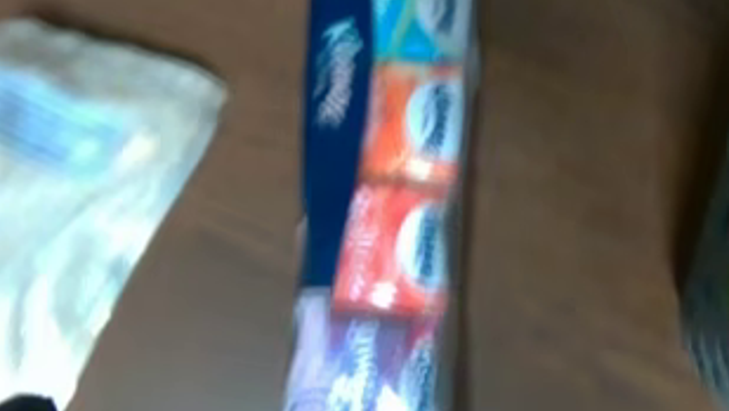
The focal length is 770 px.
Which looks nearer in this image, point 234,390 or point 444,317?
point 444,317

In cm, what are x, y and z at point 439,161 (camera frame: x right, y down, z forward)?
(3.2, -1.9, 32.1)

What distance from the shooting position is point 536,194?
14.87 inches

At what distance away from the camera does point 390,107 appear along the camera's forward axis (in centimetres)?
32.5

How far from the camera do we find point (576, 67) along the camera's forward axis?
38.3 cm

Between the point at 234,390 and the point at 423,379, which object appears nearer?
the point at 423,379

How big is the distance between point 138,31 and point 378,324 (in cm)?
20.0

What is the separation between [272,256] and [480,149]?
0.377 ft

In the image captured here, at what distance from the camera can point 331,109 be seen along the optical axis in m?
0.33

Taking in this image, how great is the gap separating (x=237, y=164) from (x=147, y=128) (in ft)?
0.15

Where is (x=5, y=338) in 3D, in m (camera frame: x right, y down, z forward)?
(-0.163, 0.061, 0.368)

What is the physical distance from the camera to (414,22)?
0.33 metres

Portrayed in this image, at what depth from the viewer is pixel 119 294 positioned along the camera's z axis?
383 millimetres

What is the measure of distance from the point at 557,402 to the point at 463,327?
0.06 meters

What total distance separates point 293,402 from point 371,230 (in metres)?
0.08

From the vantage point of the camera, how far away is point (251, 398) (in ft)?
1.23

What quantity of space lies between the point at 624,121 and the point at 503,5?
86 mm

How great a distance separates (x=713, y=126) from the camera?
1.232 feet

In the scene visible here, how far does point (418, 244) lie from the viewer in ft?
1.04

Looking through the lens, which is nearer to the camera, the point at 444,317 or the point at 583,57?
the point at 444,317

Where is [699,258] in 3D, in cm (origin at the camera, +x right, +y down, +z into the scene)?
(14.9, 2.4, 33.1)
